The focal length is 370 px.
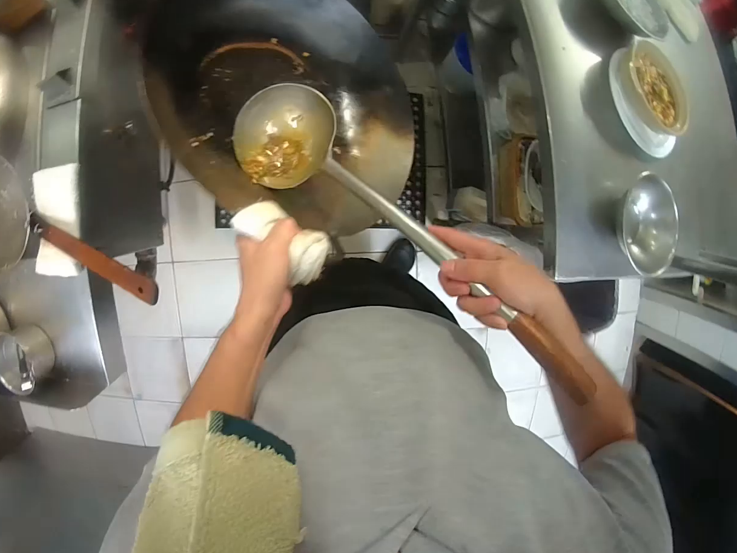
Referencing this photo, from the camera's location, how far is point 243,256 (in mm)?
360

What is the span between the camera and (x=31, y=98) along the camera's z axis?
1.455ft

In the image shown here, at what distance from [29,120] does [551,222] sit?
965mm

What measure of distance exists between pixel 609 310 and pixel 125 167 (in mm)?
1368

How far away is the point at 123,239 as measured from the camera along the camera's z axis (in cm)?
74.8

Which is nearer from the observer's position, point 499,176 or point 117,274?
point 117,274

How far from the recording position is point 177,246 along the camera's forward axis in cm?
125.0

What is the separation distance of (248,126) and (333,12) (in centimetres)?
28.4

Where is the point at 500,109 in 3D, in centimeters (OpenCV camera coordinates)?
(31.2, -36.8, 73.7)

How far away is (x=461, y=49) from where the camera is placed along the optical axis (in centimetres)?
82.4

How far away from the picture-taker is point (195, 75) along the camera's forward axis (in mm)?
408

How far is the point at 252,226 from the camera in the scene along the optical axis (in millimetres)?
356

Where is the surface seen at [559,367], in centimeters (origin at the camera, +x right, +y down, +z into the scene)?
(18.9, 8.4, 31.8)

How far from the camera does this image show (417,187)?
4.302 ft

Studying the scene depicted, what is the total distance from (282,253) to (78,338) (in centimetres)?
46.0

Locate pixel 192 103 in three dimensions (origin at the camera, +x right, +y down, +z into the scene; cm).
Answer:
(-22.4, -23.6, 41.5)

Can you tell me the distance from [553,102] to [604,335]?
714 millimetres

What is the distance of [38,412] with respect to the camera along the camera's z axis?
136.6 centimetres

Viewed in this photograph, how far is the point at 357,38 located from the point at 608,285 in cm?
103.1
